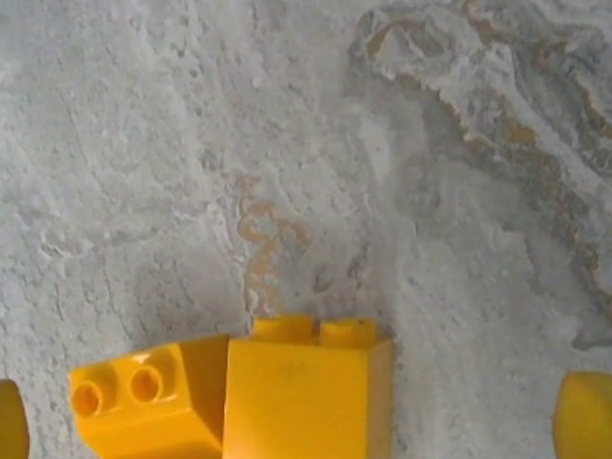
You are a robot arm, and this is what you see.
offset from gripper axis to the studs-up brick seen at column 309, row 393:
right 0.004 m / down 0.030 m
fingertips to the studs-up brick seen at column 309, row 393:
0.045 m
